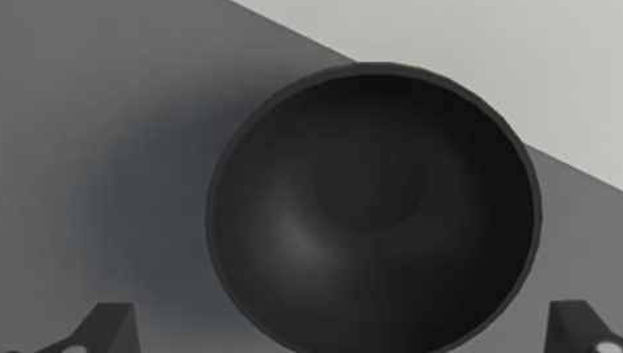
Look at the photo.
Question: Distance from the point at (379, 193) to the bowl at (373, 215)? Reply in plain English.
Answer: Between the bowl at (373, 215) and the point at (379, 193), the distance is 0.4 inches.

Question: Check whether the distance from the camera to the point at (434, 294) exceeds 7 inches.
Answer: yes

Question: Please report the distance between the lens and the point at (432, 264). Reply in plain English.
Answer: In this image, the depth of the point at (432, 264) is roughly 12.6 inches.

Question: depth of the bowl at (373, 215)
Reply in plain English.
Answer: The range from the camera to the bowl at (373, 215) is 12.8 inches.

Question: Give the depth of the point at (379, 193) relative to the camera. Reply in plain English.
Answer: Seen from the camera, the point at (379, 193) lies at a depth of 12.6 inches.

